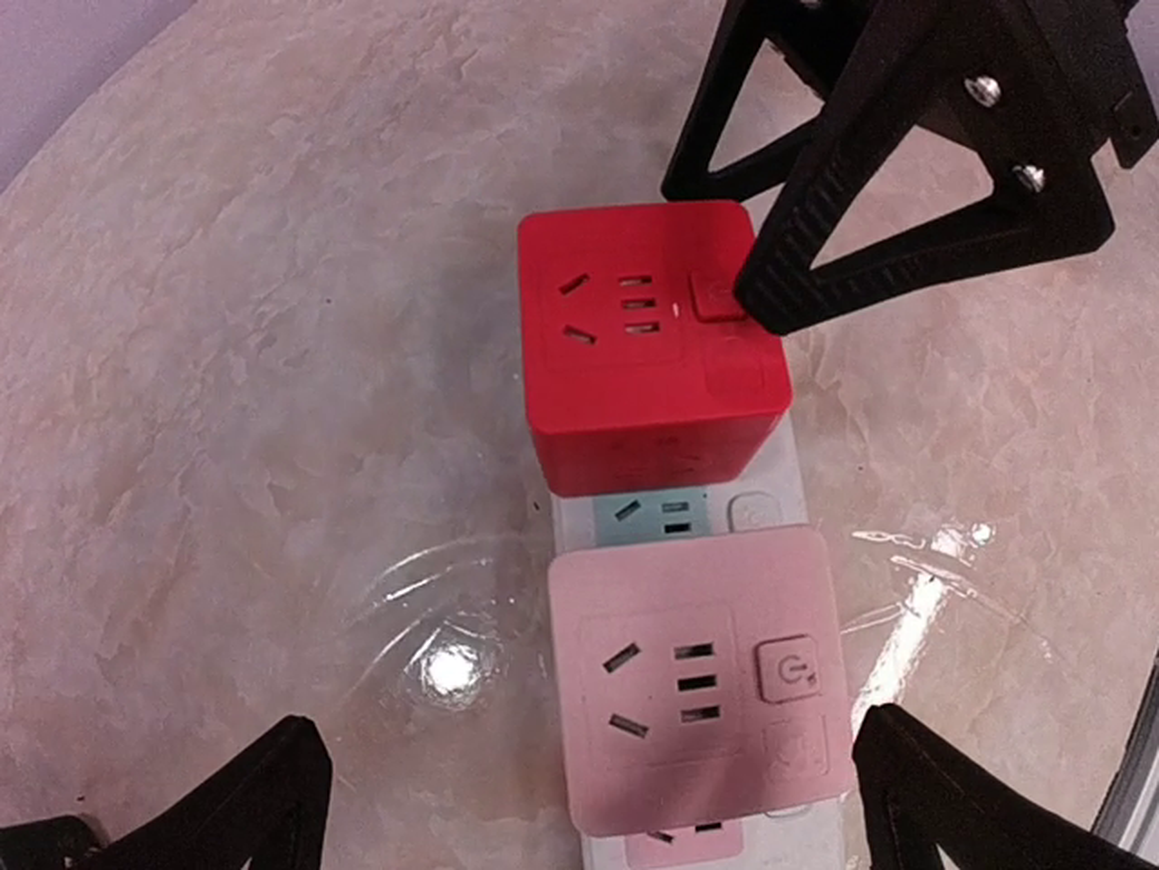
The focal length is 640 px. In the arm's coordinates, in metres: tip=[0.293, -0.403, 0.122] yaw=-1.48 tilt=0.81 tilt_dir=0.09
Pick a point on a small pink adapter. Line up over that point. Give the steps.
Small pink adapter: at (701, 671)
Spot straight below the gripper: (590, 738)
Gap right in the picture: about 0.022 m
Gap up in the picture: about 0.013 m
Picture right, in the arm's axes = (cos(yaw), sin(yaw)) = (cos(-1.48), sin(-1.48)) = (0.091, -0.996)
Picture up, in the arm's axes = (-sin(yaw), cos(yaw)) = (0.996, 0.091)
Move = gap right * picture right + gap up * picture up = 0.022 * (0.091, -0.996) + 0.013 * (0.996, 0.091) = (0.015, -0.021) m
Target = tip + move = (0.293, -0.403) + (0.015, -0.021) = (0.308, -0.424) m
Length of the move = sqrt(0.015^2 + (-0.021)^2) = 0.026 m
Lined up before moving (within 0.02 m)? 0.026 >= 0.02, so no
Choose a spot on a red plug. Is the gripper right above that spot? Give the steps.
Red plug: at (658, 388)
Spot straight below the gripper: (590, 738)
Gap right in the picture: about 0.017 m
Gap up in the picture: about 0.072 m
Picture right, in the arm's axes = (cos(yaw), sin(yaw)) = (cos(-1.48), sin(-1.48)) = (0.091, -0.996)
Picture up, in the arm's axes = (-sin(yaw), cos(yaw)) = (0.996, 0.091)
Move = gap right * picture right + gap up * picture up = 0.017 * (0.091, -0.996) + 0.072 * (0.996, 0.091) = (0.073, -0.010) m
Target = tip + move = (0.293, -0.403) + (0.073, -0.010) = (0.366, -0.413) m
Length of the move = sqrt(0.073^2 + (-0.010)^2) = 0.074 m
Lined up (within 0.02 m)? 0.074 >= 0.02, so no
